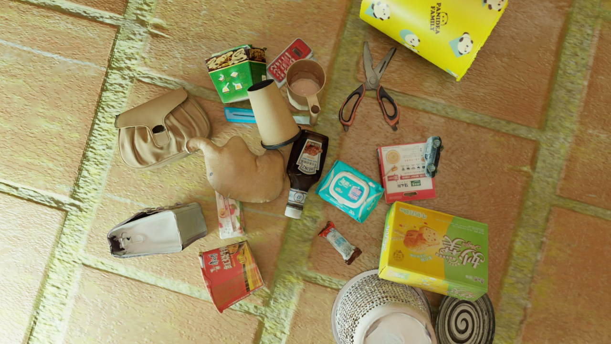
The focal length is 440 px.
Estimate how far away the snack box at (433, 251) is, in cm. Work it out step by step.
Opposite edges: (382, 237), (487, 265)
Actual size across the view ≈ 22.8 cm
Size in pixels = sqrt((487 - 382)^2 + (265 - 237)^2) = 109 px
Distance = focal length * actual size / size in pixels = 440 * 22.8 / 109 = 92.0 cm
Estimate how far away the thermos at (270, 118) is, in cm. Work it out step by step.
Opposite edges: (253, 84), (284, 146)
Actual size across the view ≈ 14.5 cm
Size in pixels = sqrt((284 - 253)^2 + (146 - 84)^2) = 69 px
Distance = focal length * actual size / size in pixels = 440 * 14.5 / 69 = 92.5 cm
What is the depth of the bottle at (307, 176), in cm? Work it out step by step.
Opposite edges: (314, 131), (290, 217)
Actual size across the view ≈ 19.9 cm
Size in pixels = sqrt((314 - 290)^2 + (217 - 131)^2) = 89 px
Distance = focal length * actual size / size in pixels = 440 * 19.9 / 89 = 98.4 cm
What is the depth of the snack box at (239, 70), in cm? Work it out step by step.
Opposite edges: (206, 66), (266, 66)
Actual size across the view ≈ 13.2 cm
Size in pixels = 266 - 206 = 60 px
Distance = focal length * actual size / size in pixels = 440 * 13.2 / 60 = 96.8 cm
